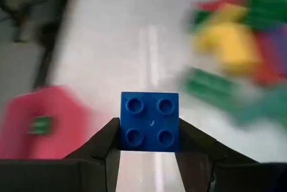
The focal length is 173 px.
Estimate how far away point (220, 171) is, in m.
0.055
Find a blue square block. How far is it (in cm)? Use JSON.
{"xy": [149, 122], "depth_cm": 9.3}
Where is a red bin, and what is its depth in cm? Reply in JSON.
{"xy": [40, 128], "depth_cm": 30.3}
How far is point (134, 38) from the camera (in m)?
0.329
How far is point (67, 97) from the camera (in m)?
0.283
